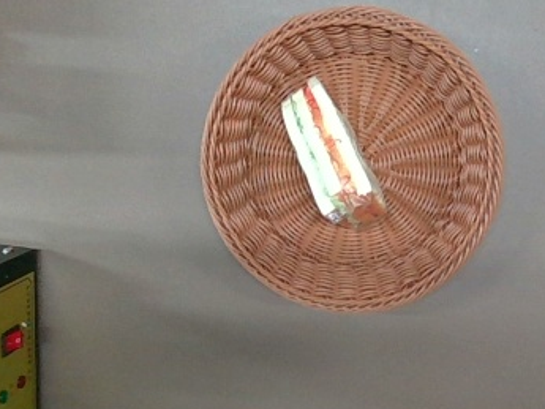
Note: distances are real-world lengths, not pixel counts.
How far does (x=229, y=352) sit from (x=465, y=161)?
0.339 metres

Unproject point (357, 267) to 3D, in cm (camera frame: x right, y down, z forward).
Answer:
(9.2, 6.8, 65.0)

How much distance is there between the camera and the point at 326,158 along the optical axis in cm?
55.2

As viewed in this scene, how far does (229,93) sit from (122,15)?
148mm

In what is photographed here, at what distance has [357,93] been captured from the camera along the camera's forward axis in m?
0.629

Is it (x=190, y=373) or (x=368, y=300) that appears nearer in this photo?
(x=368, y=300)

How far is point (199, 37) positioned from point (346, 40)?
5.99 inches

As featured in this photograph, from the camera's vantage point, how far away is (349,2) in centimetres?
63.0

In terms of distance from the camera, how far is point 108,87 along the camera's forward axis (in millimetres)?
679

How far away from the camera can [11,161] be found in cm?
70.7

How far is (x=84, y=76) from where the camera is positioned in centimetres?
68.1

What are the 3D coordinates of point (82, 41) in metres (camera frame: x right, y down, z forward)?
(-0.187, -0.161, 0.676)

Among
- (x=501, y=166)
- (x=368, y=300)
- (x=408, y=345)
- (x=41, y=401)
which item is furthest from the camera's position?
(x=41, y=401)

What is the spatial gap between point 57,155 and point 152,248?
0.448 ft

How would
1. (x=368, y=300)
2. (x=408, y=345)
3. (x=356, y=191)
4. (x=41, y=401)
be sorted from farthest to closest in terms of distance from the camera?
1. (x=41, y=401)
2. (x=408, y=345)
3. (x=368, y=300)
4. (x=356, y=191)

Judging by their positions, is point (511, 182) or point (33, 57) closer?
point (511, 182)

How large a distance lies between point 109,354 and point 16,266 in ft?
0.460

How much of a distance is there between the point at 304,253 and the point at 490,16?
30.7 centimetres

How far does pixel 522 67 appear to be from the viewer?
61.2 cm

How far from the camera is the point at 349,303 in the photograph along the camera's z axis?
62.2cm

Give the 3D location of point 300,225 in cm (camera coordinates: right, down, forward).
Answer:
(3.1, 2.3, 65.9)

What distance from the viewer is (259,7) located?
644 mm

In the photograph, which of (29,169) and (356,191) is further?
(29,169)
